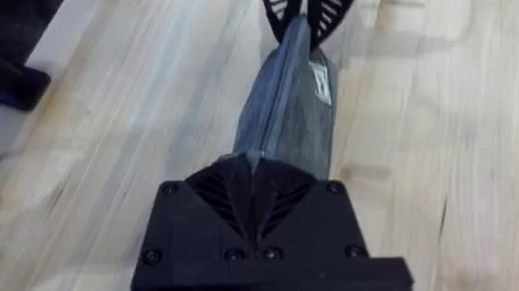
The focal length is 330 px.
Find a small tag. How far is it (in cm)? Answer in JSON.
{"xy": [320, 69], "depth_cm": 28.1}
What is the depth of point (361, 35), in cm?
34.8
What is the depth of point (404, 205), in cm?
28.5
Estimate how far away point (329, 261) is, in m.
0.11
